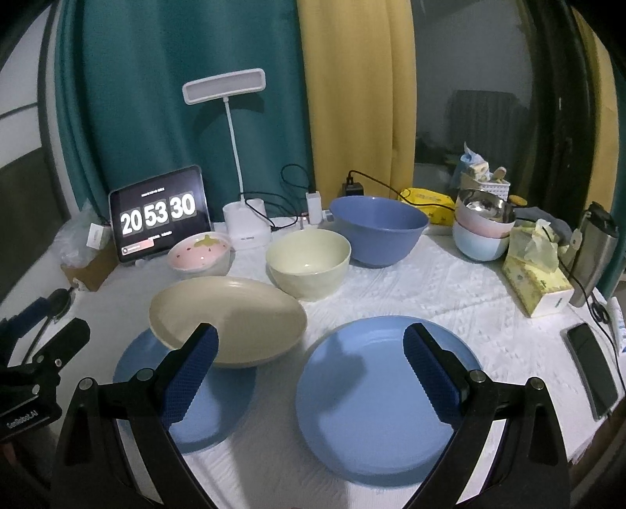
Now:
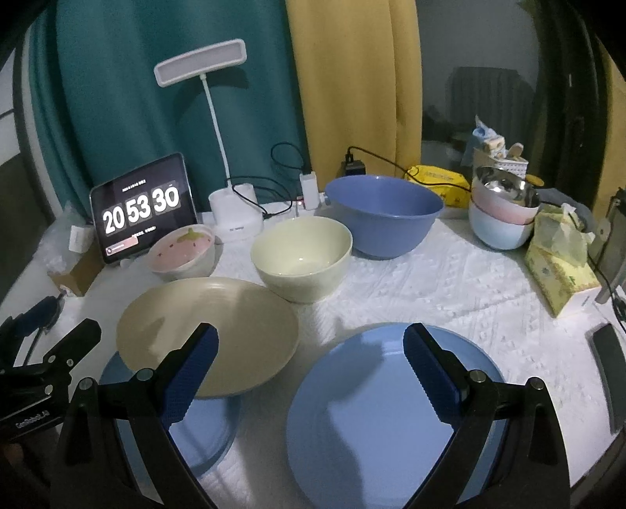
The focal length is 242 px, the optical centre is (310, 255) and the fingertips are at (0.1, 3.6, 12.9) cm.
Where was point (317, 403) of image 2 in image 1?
[322, 380]
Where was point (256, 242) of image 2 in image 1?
[267, 249]
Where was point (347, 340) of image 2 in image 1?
[346, 329]
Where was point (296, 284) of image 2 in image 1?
[304, 283]
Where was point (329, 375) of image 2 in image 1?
[331, 354]
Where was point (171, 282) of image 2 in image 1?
[190, 279]
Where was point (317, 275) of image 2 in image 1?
[321, 274]
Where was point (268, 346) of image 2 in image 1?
[279, 332]
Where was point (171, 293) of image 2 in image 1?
[192, 288]
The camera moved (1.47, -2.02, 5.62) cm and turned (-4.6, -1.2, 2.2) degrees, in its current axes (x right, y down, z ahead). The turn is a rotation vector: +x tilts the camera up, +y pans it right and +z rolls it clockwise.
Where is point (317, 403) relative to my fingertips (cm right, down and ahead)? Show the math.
Same point in image 1: (322, 380)
Lens distortion: too large to triangulate
Depth by eye ~ 17.5 cm
Right of the camera ~ 0.6 cm
Down from the camera ~ 12.4 cm
Offset = (right, down, depth) - fingertips = (0.6, 12.4, 17.5) - (0.1, 3.6, 12.9) = (0.5, 8.8, 4.6) cm
Would the fingertips close on that exact spot? no
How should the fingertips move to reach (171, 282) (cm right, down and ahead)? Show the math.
Same point in image 1: (190, 279)
Lens distortion: too large to triangulate
Depth by eye ~ 27.1 cm
Right of the camera ~ -17.7 cm
Down from the camera ~ 3.4 cm
Offset = (right, down, depth) - fingertips = (-17.7, 3.4, 27.1) - (0.1, 3.6, 12.9) = (-17.8, -0.2, 14.2) cm
Would the fingertips close on that exact spot? no
